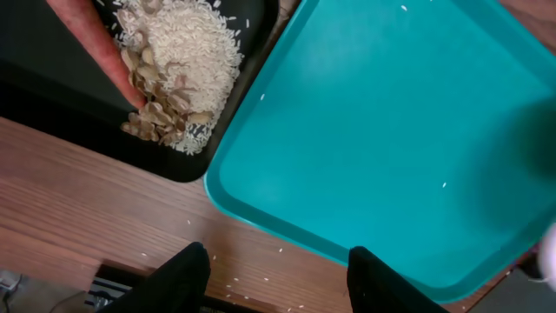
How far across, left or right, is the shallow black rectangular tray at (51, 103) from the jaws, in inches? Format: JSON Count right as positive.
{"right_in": -8.3}
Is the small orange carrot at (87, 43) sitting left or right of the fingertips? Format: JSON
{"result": "left"}
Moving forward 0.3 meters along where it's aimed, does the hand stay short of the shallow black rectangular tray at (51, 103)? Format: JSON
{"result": false}
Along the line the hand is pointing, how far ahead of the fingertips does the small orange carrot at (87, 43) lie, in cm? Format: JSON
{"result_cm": 16.4}
